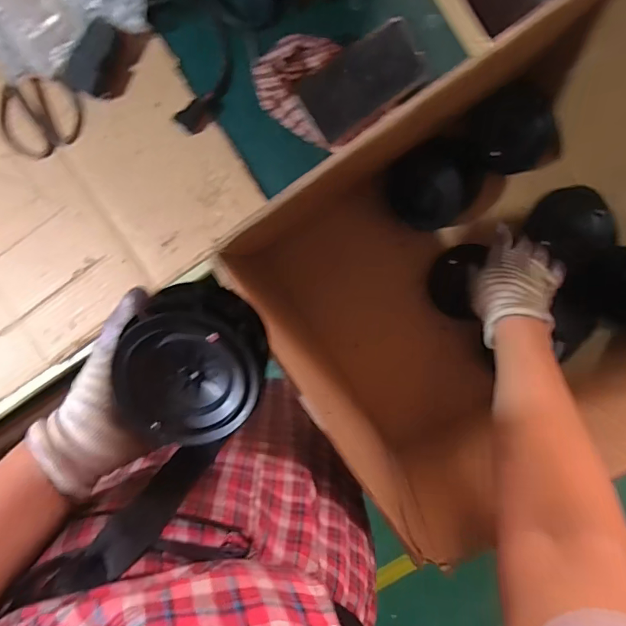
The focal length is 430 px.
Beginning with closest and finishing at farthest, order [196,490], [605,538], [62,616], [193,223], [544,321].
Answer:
[62,616] < [605,538] < [196,490] < [544,321] < [193,223]

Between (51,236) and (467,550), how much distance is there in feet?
2.035

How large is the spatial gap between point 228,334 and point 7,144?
0.480 m

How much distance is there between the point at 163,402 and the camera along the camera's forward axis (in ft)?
0.996

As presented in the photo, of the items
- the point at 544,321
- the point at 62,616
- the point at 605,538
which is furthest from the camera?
the point at 544,321

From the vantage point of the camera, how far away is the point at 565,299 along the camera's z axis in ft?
1.921

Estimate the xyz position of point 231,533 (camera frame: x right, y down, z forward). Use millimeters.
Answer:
(-61, 165, 319)

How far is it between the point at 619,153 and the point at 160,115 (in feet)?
1.876

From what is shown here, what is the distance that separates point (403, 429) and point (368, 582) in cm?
26.9

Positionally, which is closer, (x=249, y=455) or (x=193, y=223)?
(x=249, y=455)

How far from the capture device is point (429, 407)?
625mm

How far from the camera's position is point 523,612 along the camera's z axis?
0.272 m

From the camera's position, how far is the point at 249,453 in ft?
1.468

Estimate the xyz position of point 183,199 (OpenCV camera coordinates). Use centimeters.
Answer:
(-16.6, -14.5, 54.7)

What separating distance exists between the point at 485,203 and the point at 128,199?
1.621ft

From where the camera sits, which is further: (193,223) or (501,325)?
(193,223)

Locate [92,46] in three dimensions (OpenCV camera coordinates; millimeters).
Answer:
(-264, -320, 513)

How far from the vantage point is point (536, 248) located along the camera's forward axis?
53.2 centimetres

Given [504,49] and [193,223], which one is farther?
[193,223]

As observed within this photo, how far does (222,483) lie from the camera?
0.376 meters

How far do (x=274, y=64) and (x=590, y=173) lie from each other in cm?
44.2

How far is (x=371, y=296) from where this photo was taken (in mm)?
639

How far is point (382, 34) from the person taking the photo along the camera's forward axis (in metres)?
0.491
